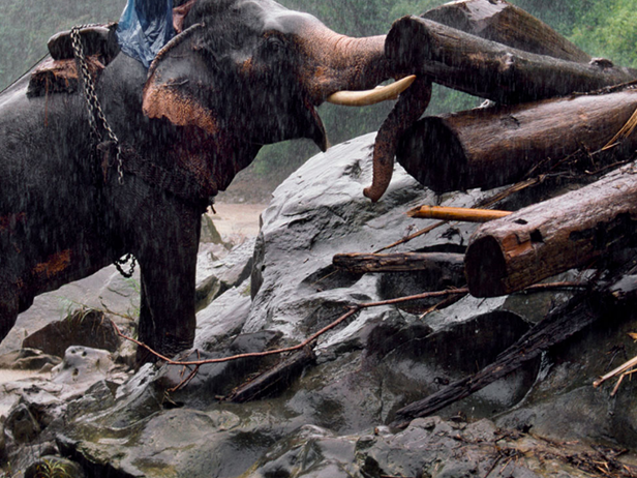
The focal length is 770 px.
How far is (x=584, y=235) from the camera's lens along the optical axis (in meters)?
2.75

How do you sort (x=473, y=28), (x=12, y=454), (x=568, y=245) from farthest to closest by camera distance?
(x=12, y=454), (x=473, y=28), (x=568, y=245)

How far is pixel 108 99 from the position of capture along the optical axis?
4.14m

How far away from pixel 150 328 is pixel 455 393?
81.9 inches

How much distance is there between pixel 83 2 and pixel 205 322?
21.5 metres

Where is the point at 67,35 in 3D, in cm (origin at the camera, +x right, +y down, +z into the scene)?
(-136, -111, 424)

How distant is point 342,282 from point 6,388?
2691 millimetres

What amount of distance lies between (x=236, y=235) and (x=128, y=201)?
8679 millimetres

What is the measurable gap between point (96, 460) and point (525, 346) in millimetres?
1953

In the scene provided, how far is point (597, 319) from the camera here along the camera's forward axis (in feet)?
10.4

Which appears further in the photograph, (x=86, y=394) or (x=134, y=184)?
(x=86, y=394)

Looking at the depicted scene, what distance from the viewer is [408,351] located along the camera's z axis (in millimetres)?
3655

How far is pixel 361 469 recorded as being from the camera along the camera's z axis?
9.24ft

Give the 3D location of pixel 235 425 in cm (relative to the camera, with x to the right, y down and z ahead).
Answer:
(-37, 84, 356)

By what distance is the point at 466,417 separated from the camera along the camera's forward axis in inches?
124

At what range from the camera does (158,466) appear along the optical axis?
11.1 feet

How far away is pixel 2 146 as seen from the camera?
4.10m

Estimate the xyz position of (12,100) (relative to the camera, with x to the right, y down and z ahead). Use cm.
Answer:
(-164, -75, 423)

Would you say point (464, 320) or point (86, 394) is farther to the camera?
point (86, 394)

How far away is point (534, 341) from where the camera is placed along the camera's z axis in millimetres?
3190

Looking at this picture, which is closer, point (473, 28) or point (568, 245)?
point (568, 245)

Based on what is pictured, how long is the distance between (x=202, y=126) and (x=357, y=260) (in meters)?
1.06

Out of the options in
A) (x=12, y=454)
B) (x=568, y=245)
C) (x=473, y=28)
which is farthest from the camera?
(x=12, y=454)
